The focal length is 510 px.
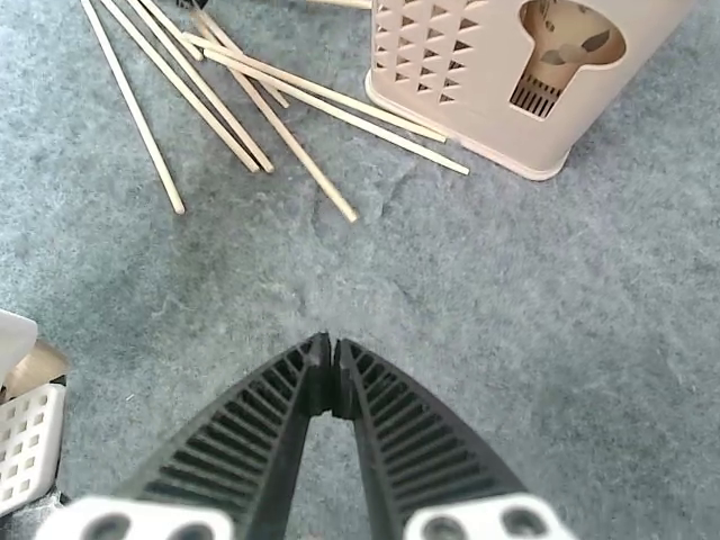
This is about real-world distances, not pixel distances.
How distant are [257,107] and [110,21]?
0.136 m

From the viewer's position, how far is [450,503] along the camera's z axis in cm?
8.1

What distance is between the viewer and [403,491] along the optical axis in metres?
0.084

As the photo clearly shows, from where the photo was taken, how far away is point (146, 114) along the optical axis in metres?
0.344

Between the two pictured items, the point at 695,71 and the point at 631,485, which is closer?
the point at 631,485

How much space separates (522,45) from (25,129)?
0.316 m

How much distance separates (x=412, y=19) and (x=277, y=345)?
0.637ft

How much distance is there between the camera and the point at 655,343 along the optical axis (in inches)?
11.83

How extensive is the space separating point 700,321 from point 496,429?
0.458 feet

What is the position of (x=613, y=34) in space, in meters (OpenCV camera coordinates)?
(0.111, -0.099, 0.221)

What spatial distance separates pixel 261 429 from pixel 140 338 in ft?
0.755

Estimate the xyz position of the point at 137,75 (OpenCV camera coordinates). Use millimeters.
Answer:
(-150, -130, 354)

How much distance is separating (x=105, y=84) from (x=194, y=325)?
0.184 m

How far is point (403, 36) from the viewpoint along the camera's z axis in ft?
0.925

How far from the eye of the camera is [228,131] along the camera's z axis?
1.116 feet

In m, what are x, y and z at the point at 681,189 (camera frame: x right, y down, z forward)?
(0.208, -0.048, 0.328)

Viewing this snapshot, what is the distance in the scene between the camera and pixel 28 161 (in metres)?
0.335

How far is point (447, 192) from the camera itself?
0.327m

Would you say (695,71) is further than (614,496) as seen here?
Yes

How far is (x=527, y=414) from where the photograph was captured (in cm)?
28.9

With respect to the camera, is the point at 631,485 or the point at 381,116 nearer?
the point at 631,485
